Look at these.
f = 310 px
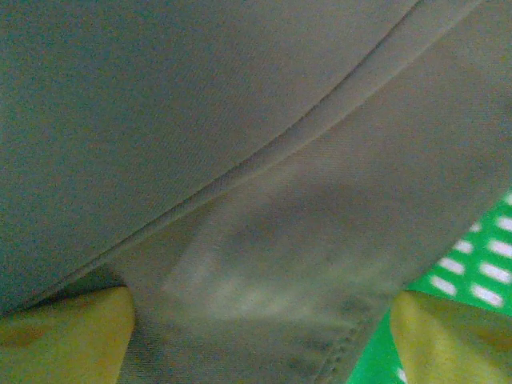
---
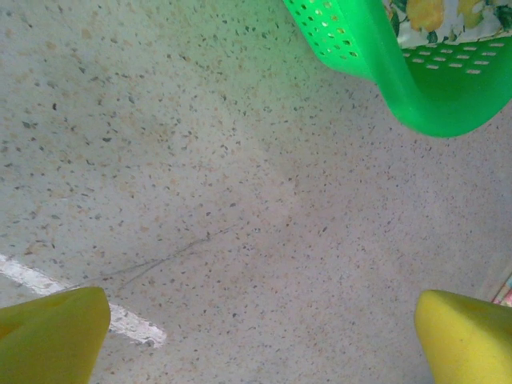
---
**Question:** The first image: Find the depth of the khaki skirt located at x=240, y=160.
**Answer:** roughly 81 millimeters

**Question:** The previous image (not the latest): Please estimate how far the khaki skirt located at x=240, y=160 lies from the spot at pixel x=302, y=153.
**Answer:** roughly 17 millimeters

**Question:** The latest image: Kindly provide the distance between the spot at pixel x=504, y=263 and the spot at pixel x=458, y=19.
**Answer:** roughly 472 millimeters

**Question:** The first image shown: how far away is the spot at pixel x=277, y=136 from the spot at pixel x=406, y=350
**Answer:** roughly 68 millimeters

